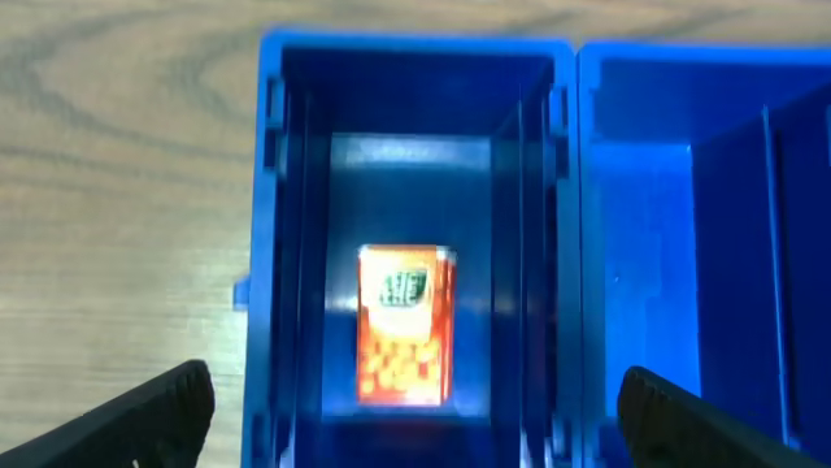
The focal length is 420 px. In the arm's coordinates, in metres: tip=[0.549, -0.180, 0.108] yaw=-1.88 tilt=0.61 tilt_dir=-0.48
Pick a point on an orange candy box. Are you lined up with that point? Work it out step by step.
Orange candy box: at (405, 341)
Spot straight below the gripper: (398, 352)
Offset right in the image ≈ 0.002 m
Offset up in the image ≈ 0.004 m
Image right, in the arm's axes = (cos(yaw), sin(yaw)) = (cos(-1.88), sin(-1.88)) = (-0.304, -0.953)
Image up, in the arm's axes = (-sin(yaw), cos(yaw)) = (0.953, -0.304)
Move = offset right × image right + offset up × image up = 0.002 × (-0.304, -0.953) + 0.004 × (0.953, -0.304) = (0.003, -0.003) m
Goal = tip + move = (0.549, -0.180) + (0.003, -0.003) = (0.552, -0.183) m
Length of the move = √(0.003² + (-0.003)²) = 0.004 m
Lined up (within 0.02 m)? 0.004 < 0.02, so yes
